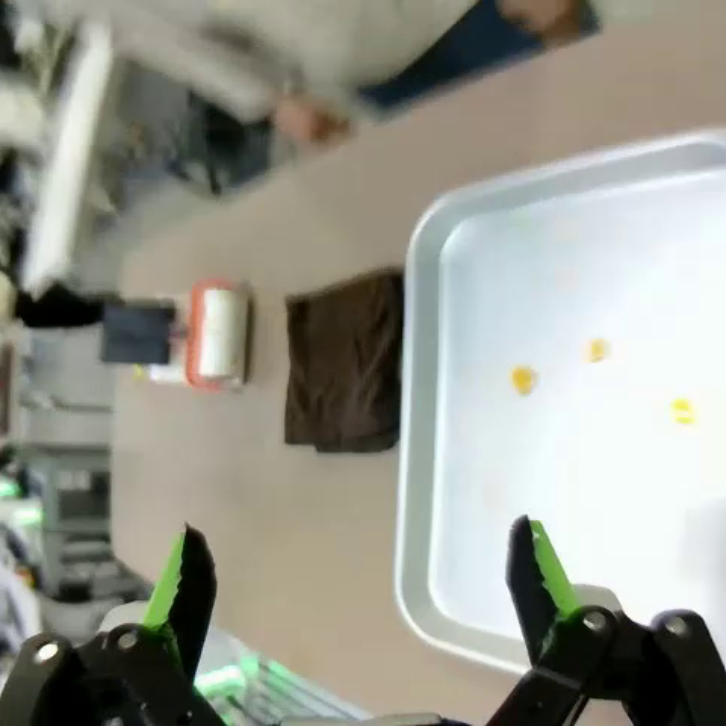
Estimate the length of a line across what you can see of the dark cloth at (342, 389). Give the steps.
Real size ≈ 15.8 cm
Opposite edges: (341, 452), (346, 284)
Apparent size = √((346 − 341)² + (452 − 284)²) = 168 px
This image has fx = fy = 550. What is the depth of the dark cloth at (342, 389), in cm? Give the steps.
Distance = focal length × real size / apparent size = 550 × 15.8 / 168 = 51.7 cm
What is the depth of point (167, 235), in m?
0.89
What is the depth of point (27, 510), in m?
1.99
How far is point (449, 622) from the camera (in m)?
0.40
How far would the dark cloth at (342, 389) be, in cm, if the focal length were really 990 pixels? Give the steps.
Distance = focal length × real size / apparent size = 990 × 15.8 / 168 = 93.1 cm
